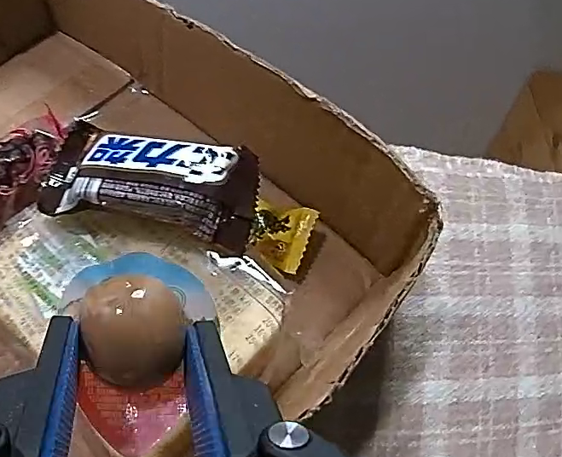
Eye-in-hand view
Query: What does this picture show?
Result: A gripper holds a smooth, rounded brown object over an open cardboard box containing packaged snacks, next to a pale pink and white cloth.
Query: From this vantage point, how far off is the small yellow wrapped sweet at (x=281, y=231), in cm? Number only.
Result: 21.6
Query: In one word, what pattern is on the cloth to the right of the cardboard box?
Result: Plaid
